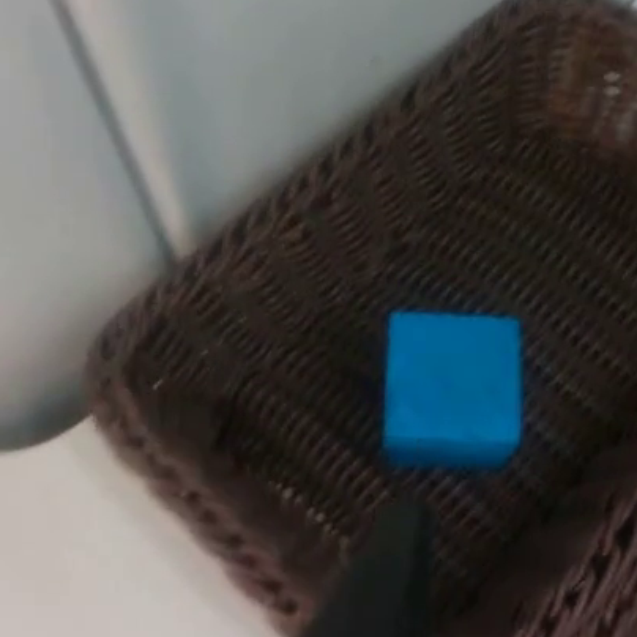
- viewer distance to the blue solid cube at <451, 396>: 0.351 m
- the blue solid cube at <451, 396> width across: 0.050 m
